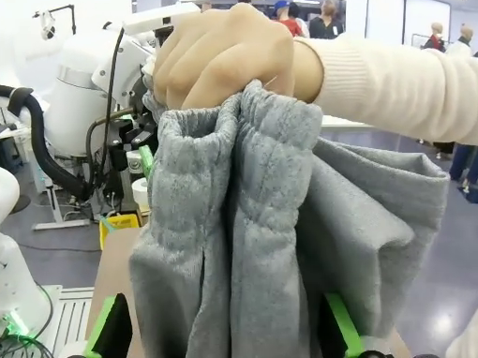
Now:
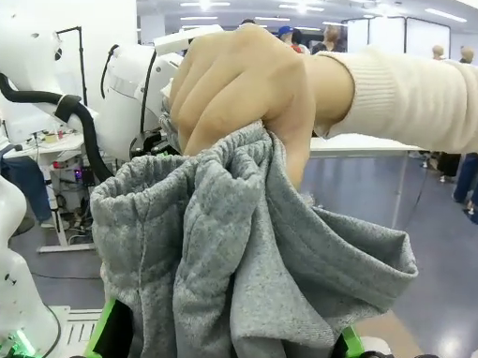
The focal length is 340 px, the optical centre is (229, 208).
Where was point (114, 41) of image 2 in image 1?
[108, 17]
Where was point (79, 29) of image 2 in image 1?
[71, 7]
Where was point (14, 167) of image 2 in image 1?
[9, 146]
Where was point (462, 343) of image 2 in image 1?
[452, 323]
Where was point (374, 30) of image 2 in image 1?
[373, 5]
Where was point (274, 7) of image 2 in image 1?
out of view
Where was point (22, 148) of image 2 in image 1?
[16, 127]
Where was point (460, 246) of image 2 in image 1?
[454, 225]
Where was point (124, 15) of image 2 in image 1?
out of view
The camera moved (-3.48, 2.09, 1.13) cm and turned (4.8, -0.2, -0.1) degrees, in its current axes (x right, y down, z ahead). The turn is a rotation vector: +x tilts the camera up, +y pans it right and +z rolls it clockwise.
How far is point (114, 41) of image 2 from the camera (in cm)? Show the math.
Same point in image 1: (108, 17)
Lens distortion: too large to triangulate
Estimated depth ~ 347.2 cm
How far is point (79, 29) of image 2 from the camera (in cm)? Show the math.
Same point in image 1: (71, 7)
Lens distortion: too large to triangulate
Estimated depth ~ 204.7 cm
